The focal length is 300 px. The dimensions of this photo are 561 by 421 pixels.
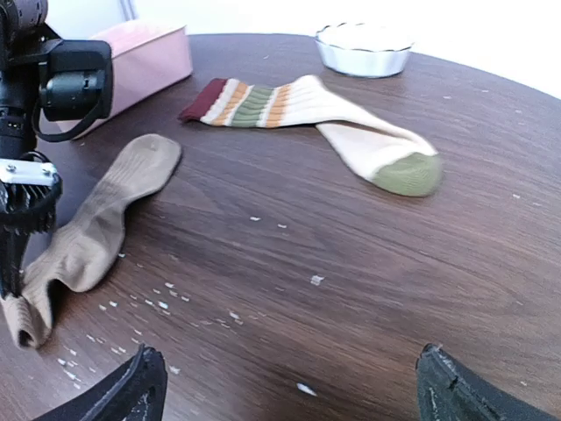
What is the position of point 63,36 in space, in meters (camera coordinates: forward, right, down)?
(0.524, -0.567, -0.441)

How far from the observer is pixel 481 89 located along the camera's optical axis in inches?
13.59

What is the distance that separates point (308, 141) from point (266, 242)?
117 mm

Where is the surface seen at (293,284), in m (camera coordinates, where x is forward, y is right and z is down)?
(0.182, 0.005, 0.047)

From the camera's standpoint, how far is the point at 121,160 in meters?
0.267

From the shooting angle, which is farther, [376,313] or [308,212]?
[308,212]

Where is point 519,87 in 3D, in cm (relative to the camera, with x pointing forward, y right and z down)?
(36.0, 39.2, -20.3)

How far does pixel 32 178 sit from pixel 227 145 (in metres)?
0.183

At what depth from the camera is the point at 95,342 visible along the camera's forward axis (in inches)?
6.26

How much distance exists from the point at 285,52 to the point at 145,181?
0.333 metres

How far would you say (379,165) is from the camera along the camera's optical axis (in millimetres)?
234

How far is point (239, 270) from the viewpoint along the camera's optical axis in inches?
7.55

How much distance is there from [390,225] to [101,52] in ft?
0.856

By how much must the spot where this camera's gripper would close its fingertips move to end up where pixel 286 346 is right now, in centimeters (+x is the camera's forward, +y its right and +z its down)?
(6.4, -0.1, 2.4)

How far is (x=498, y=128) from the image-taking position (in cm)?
28.1

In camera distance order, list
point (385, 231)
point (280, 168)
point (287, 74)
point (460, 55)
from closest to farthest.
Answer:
1. point (385, 231)
2. point (280, 168)
3. point (287, 74)
4. point (460, 55)

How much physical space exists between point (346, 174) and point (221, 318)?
0.150m

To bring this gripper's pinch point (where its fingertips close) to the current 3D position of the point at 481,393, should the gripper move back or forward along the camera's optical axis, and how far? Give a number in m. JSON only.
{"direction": "back", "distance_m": 0.038}

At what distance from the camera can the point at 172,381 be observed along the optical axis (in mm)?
144

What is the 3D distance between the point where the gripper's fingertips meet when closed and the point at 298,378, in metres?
0.064

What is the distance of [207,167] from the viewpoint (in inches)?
10.35

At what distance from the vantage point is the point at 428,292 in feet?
0.554

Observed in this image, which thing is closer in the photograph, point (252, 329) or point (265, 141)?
point (252, 329)

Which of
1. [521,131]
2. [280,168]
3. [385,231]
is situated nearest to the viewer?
[385,231]

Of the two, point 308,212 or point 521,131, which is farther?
point 521,131

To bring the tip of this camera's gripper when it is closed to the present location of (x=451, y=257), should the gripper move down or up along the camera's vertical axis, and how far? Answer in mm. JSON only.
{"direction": "up", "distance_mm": 21}

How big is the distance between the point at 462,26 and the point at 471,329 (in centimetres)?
48.6
